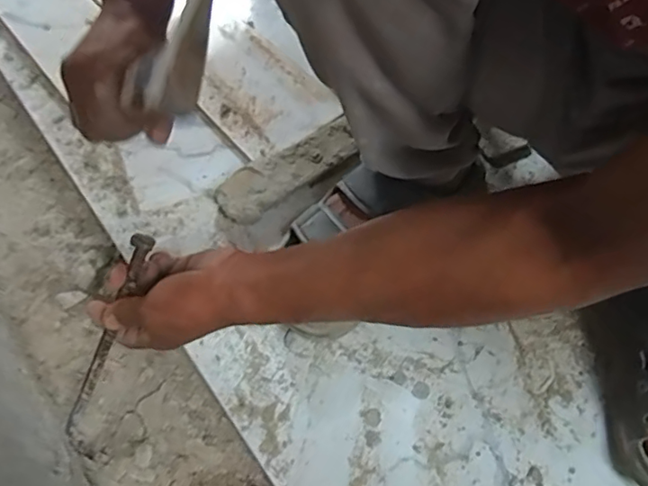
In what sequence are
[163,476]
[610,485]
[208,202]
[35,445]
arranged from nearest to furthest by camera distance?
[35,445], [610,485], [163,476], [208,202]

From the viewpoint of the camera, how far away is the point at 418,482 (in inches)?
17.40

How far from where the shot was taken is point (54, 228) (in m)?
0.62

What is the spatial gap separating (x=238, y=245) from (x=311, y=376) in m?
0.16

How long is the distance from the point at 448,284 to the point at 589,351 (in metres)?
0.27

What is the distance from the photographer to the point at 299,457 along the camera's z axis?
0.45 meters

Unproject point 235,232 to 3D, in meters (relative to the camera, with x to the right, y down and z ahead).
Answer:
(-0.089, -0.010, 0.565)

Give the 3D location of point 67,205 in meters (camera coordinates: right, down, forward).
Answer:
(-0.284, -0.042, 0.634)

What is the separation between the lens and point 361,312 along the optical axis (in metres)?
0.34

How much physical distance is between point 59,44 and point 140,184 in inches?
9.05

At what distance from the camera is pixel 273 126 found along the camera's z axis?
0.62 meters

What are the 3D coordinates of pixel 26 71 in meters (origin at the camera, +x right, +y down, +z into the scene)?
(-0.354, -0.205, 0.685)

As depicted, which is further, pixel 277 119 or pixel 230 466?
pixel 277 119

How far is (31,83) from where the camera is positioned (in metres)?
0.68

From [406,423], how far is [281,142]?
0.32 metres

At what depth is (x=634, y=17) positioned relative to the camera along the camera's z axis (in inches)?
8.74

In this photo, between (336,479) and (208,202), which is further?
(208,202)

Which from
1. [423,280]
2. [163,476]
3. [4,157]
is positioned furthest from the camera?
[4,157]

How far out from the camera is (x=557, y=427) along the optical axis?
0.46 meters

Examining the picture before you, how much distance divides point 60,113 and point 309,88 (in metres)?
0.28

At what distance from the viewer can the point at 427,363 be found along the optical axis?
1.608 ft

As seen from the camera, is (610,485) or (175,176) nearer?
(610,485)

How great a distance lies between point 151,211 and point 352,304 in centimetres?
31.9
